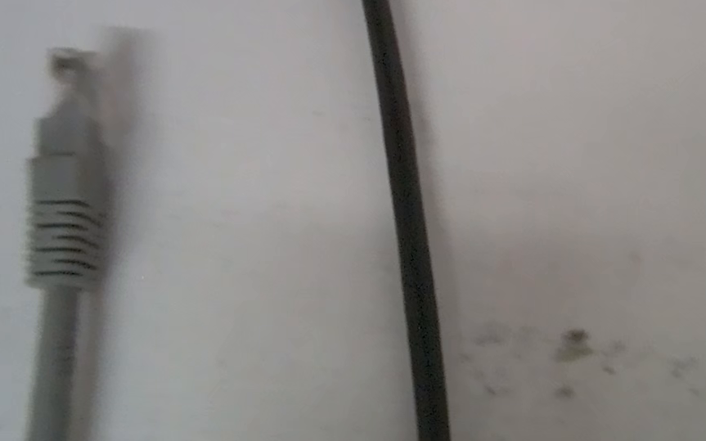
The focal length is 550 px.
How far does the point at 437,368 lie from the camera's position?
10.1 cm

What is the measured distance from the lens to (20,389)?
0.114 m

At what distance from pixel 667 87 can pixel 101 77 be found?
126 millimetres

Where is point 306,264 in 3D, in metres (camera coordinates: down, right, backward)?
(0.008, -0.008, -0.114)

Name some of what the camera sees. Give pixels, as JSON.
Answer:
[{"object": "black cable", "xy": [416, 259]}]

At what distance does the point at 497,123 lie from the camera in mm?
118

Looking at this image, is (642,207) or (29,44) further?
(29,44)

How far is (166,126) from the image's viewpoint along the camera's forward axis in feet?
0.412

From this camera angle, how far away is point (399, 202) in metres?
0.110

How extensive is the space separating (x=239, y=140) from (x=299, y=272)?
0.030 metres

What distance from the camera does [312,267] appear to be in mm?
114

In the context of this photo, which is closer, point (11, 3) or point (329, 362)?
point (329, 362)

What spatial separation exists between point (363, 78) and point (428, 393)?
65 mm

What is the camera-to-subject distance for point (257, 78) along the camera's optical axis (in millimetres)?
126

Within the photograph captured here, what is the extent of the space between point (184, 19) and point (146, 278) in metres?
0.055

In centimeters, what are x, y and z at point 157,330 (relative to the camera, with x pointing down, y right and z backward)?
(2.0, -3.6, -11.4)

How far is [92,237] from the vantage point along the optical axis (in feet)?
0.391
